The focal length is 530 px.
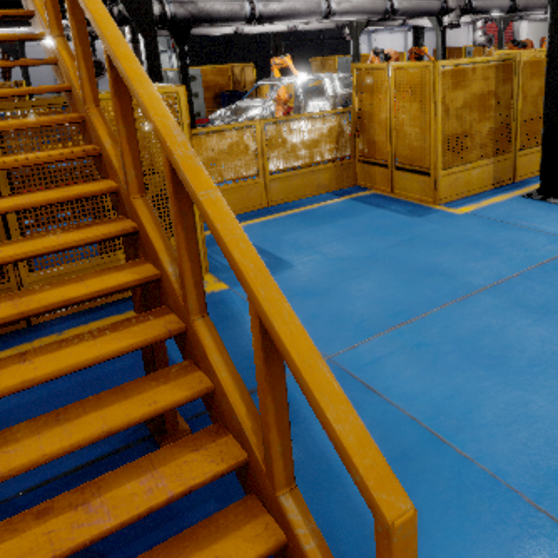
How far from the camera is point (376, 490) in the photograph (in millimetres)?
1660

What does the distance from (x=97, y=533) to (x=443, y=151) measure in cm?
745

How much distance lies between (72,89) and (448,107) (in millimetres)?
6038

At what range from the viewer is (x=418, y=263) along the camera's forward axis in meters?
6.35

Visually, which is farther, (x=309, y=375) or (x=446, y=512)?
(x=446, y=512)

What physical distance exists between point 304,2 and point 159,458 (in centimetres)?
1144

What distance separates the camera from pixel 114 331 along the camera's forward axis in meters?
2.85

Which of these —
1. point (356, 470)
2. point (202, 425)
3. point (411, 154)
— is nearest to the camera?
point (356, 470)

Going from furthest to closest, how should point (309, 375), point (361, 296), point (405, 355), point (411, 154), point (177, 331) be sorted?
1. point (411, 154)
2. point (361, 296)
3. point (405, 355)
4. point (177, 331)
5. point (309, 375)

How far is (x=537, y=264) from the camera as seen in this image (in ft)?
19.7

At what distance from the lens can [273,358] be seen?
213 cm

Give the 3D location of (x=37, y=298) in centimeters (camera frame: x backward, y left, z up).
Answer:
(-283, 122, -7)

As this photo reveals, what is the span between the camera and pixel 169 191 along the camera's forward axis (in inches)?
99.3

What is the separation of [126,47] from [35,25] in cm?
227

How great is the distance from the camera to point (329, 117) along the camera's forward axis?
9.26 meters

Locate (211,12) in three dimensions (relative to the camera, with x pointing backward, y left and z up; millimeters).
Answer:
(-10427, 1388, 5510)

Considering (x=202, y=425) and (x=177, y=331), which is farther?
(x=202, y=425)

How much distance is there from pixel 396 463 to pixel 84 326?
351 cm

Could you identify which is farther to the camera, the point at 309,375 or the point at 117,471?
the point at 117,471

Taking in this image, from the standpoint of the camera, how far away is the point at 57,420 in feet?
8.41

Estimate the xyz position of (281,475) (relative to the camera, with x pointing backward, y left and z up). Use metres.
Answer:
(-2.34, -0.02, -0.79)

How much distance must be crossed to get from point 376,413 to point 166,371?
176 cm

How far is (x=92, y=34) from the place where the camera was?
44.8 ft
